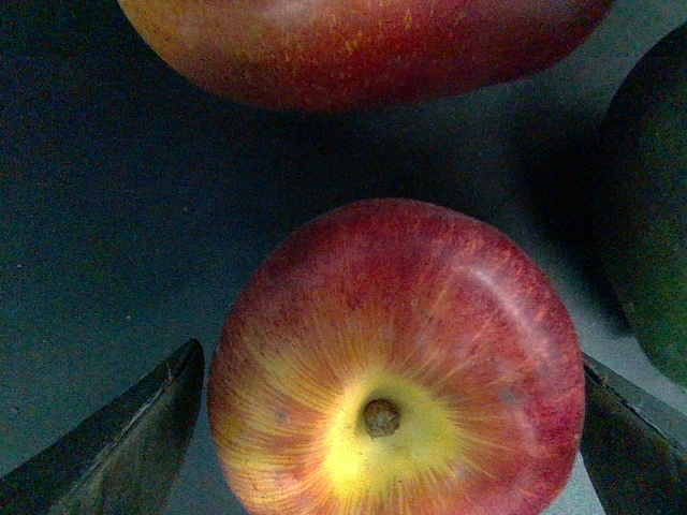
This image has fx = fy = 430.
### Hey, which is nearer the camera, the surface at [90, 186] or the red apple at [430, 310]?
a: the surface at [90, 186] b: the red apple at [430, 310]
b

### Of the dark green round fruit at [655, 215] and the surface at [186, 249], which has the smaller depth?
a: the surface at [186, 249] b: the dark green round fruit at [655, 215]
b

### the depth at the surface at [617, 45]?
a: 19.6 centimeters b: 12.4 centimeters
b

### closer one? the surface at [295, 59] / the surface at [189, 196]
a: the surface at [189, 196] b: the surface at [295, 59]
b

### How far is the surface at [233, 49] from where the picture was taken?
a: 3.7 centimeters b: 5.3 centimeters c: 7.6 centimeters d: 10.9 centimeters
c

